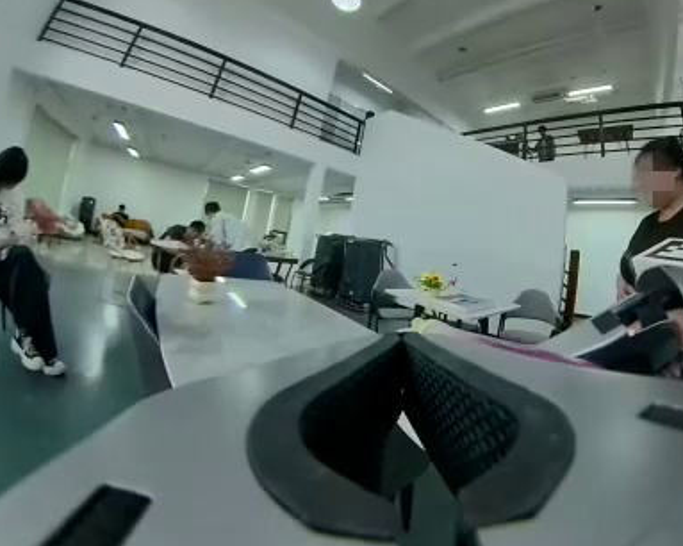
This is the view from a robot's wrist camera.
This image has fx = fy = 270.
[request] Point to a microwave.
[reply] can't see any microwave
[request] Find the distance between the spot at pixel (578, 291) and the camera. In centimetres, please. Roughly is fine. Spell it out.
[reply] three hundred eighty-seven centimetres
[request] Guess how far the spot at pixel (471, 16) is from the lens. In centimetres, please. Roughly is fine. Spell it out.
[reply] three hundred fifty centimetres
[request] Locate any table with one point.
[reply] (241, 322)
